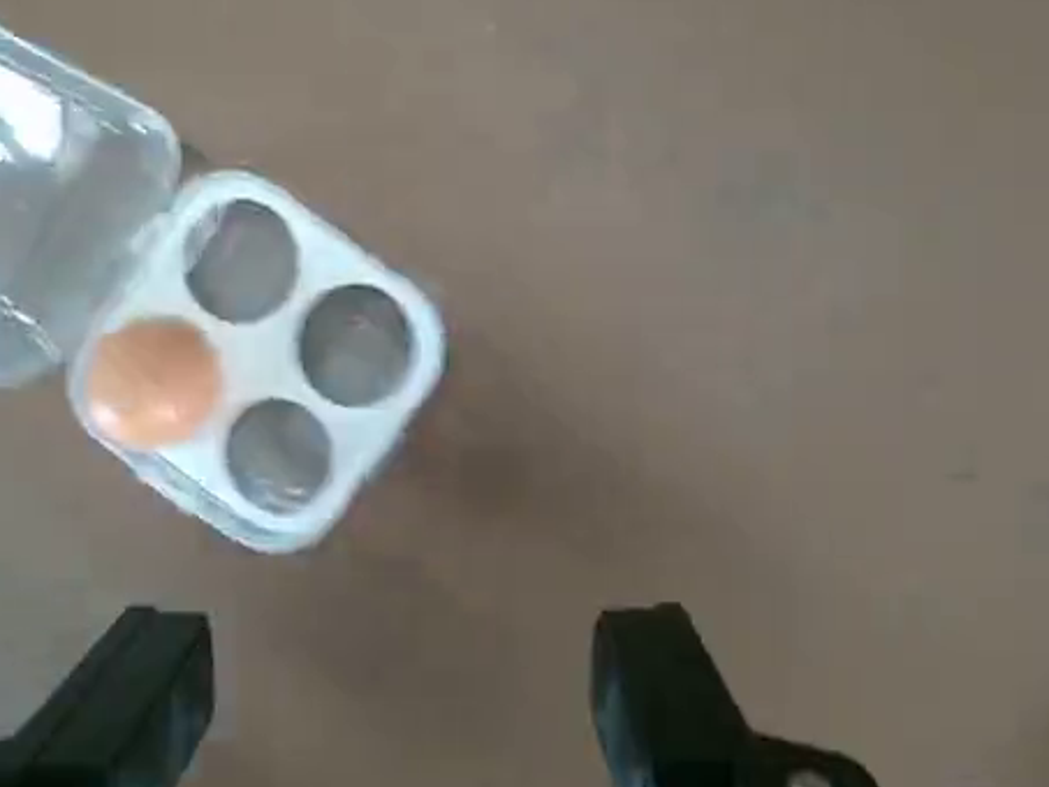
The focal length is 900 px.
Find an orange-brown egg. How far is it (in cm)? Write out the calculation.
Location: (151, 385)
Edges: (87, 394), (221, 371)
Size in pixels = √((221 - 87)² + (394 - 371)²) = 136 px
Actual size ≈ 4.1 cm
Distance from the camera = focal length · actual size / size in pixels = 900 · 4.1 / 136 = 27.1 cm
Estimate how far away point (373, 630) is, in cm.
33.2
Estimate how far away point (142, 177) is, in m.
0.283
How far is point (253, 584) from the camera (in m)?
0.333
